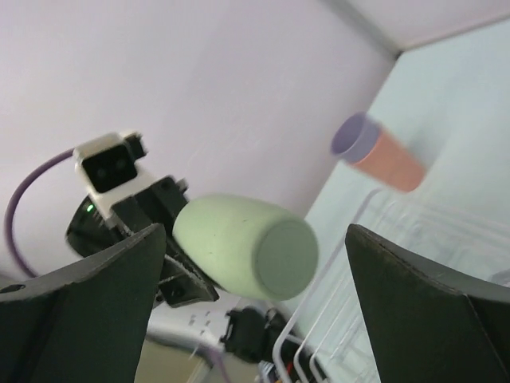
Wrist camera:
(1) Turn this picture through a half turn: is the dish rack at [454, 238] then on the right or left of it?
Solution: left
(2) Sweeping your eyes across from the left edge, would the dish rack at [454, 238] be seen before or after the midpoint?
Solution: after
